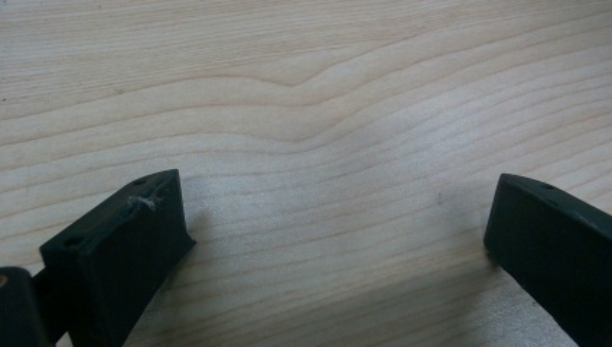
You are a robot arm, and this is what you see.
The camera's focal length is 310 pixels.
### Camera distance of pixel (221, 250)?
Approximately 9.5 centimeters.

### Between pixel (365, 62) and pixel (220, 259), which is further from where the shot was taken?
Pixel (365, 62).

### Q: distance between pixel (175, 256) and pixel (383, 39)?
Approximately 11.5 centimeters.

### Depth estimate for pixel (175, 256), please.
Approximately 8.0 centimeters.

### What depth does the camera see pixel (383, 39) at?
Approximately 13.2 centimeters.

### From this vantage point, how far off is pixel (484, 262)?
Approximately 9.4 centimeters.

### From where this photo was taken, how far away is pixel (338, 23)?
Approximately 13.6 centimeters.

